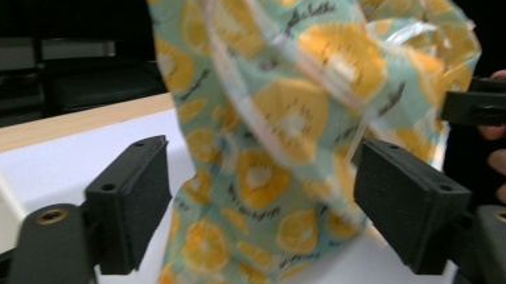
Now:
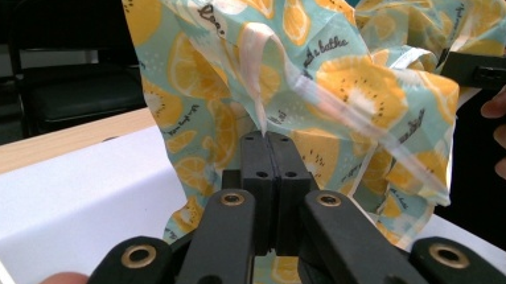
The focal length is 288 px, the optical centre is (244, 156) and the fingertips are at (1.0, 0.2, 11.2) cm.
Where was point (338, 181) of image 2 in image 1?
[332, 140]
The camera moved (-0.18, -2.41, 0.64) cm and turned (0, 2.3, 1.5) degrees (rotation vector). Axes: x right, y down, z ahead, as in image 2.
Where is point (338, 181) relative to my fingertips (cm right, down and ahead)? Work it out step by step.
Same point in image 1: (332, 140)
Lens distortion: small
With the camera's turn undone = (332, 140) rotated by (0, -2.3, -1.5) degrees = (319, 138)
Shift in y = 138 - 181 = -43 px
Pixels from centre = 138 - 156 = -18 px
Depth = (focal length * move down - pixels from centre * move ahead) / shift = (288 * (-2.41) - (-18) * 0.64) / (-43) = (-694.08 - (-11.52)) / (-43) = -682.56 / (-43) = 15.9 cm
Right of the camera = (x - centre x) * depth / focal length = (338 - 244) * 15.9 / 288 = 5.2 cm
Down from the camera = (y - centre y) * depth / focal length = (181 - 156) * 15.9 / 288 = 1.4 cm
From the fingertips = (right, down, depth) - fingertips = (5.2, 1.4, 15.9) - (1.0, 0.2, 11.2) = (4.2, 1.2, 4.7) cm
Between the fingers? no
